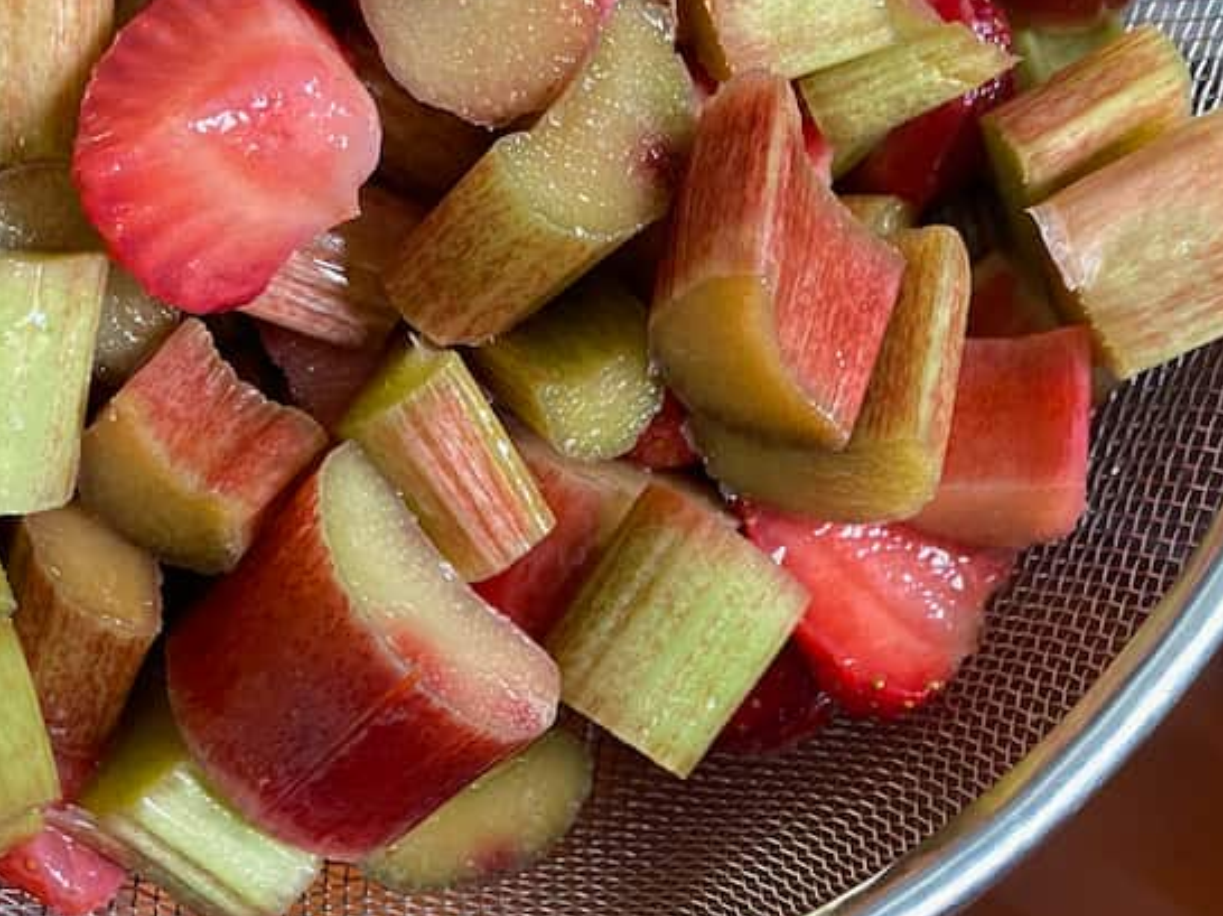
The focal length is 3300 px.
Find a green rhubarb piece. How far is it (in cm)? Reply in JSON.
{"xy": [554, 189], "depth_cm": 23.7}
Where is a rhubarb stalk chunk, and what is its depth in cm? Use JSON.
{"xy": [350, 673], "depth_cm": 23.2}
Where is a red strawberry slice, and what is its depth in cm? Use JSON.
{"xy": [879, 605], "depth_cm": 26.0}
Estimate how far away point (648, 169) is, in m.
0.242
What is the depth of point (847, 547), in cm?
25.7
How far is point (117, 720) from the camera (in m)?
0.247
